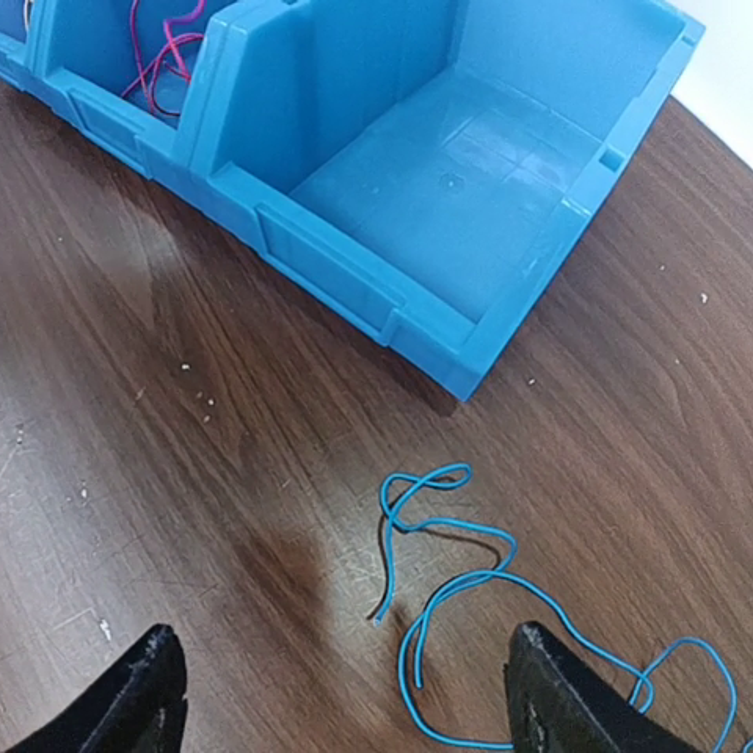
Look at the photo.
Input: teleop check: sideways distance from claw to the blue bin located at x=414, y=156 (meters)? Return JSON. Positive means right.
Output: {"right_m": 0.042}
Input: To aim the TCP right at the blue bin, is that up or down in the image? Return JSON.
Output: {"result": "up"}
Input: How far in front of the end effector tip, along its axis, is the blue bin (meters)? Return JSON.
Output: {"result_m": 0.251}
